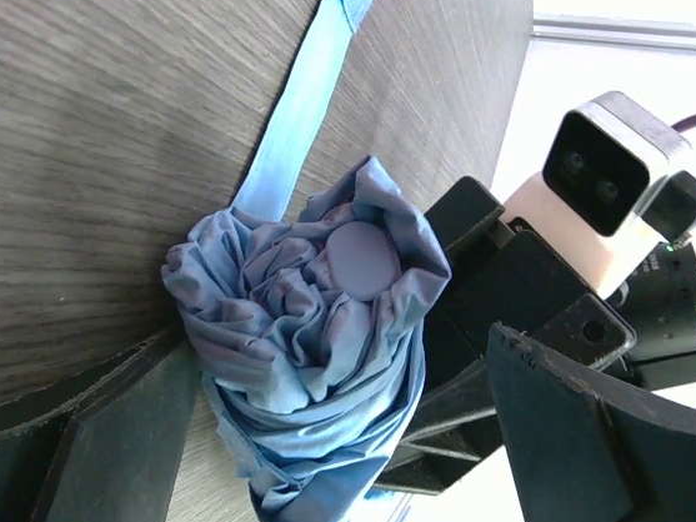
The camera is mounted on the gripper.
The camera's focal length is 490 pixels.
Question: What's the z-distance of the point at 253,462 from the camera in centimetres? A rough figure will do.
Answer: 14cm

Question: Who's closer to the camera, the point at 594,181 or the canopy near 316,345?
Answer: The canopy near 316,345

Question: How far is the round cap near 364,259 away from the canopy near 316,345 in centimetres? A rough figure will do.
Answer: 2cm

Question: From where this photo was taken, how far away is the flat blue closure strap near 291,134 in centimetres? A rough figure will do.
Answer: 18cm

